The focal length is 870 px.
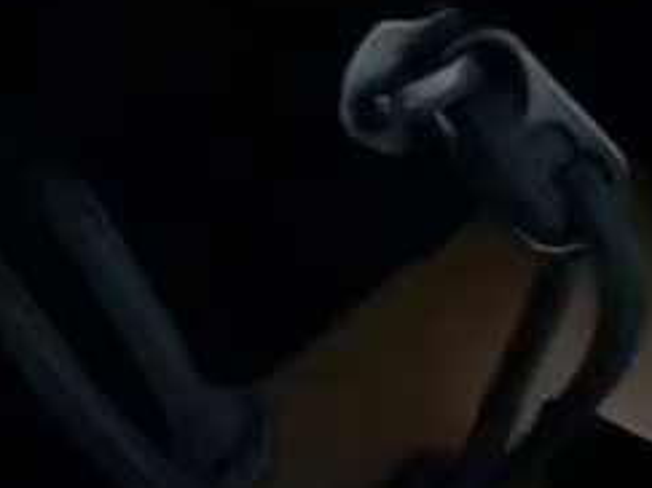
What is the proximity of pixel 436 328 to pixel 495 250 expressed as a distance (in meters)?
0.015

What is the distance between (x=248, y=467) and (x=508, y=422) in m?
0.035

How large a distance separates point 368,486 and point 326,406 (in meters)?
0.011

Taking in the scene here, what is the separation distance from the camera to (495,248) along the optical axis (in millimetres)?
123

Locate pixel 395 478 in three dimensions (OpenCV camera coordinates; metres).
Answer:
(0.009, 0.029, 0.108)

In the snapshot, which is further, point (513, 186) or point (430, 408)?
point (430, 408)

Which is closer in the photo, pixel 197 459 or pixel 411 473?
pixel 197 459

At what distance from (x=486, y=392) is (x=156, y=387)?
43 mm

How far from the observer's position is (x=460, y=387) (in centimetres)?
11.4

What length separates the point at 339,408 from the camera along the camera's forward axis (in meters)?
0.111

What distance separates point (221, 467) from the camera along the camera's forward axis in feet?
0.280

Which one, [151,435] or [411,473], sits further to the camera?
[411,473]

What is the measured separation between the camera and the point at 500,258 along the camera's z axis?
0.402ft

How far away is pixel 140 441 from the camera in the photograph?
0.085m

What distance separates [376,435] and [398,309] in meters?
0.017

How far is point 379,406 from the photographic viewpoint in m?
0.112

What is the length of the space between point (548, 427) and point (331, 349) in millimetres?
30

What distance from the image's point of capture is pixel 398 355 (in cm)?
11.5

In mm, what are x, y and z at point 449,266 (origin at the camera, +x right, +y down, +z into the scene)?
(17, 3, 121)

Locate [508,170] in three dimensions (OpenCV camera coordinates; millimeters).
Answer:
(18, -7, 85)

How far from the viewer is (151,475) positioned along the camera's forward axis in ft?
0.259
